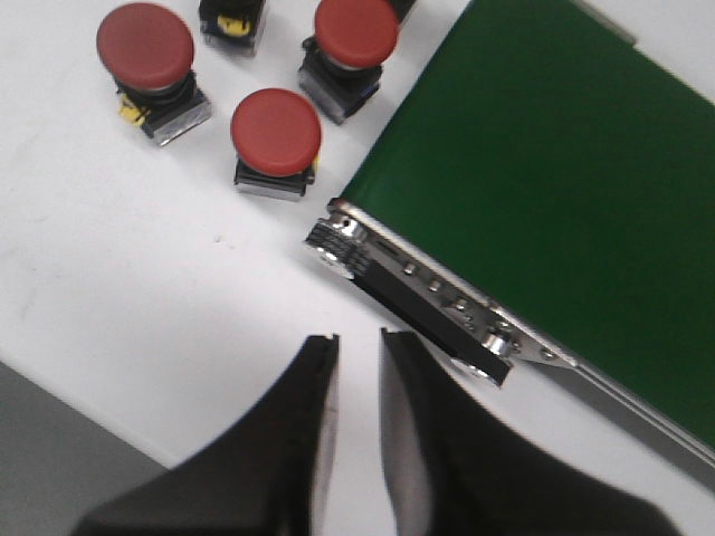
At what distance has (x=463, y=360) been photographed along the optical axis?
26.8 centimetres

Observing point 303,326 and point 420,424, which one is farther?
point 303,326

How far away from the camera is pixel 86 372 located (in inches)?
10.70

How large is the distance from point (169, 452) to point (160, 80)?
178mm

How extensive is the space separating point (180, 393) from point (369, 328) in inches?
4.05

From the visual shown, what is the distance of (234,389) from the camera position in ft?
0.93

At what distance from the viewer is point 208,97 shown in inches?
11.88

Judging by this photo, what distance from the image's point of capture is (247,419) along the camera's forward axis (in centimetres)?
8.4

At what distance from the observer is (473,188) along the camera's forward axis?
248 millimetres

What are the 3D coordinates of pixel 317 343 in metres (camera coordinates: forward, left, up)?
(0.118, 0.009, -0.022)

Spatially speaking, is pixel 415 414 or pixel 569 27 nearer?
pixel 415 414

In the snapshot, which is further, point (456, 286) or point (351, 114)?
point (351, 114)

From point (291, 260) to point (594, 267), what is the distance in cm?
15.2

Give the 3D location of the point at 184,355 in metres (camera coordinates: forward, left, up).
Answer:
(0.281, 0.089, -0.057)

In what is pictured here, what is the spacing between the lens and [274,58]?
1.019 feet

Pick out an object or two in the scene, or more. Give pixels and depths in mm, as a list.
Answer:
- green belt [560,190]: 256 mm

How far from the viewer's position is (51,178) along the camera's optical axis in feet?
0.92

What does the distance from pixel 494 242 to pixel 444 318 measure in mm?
42
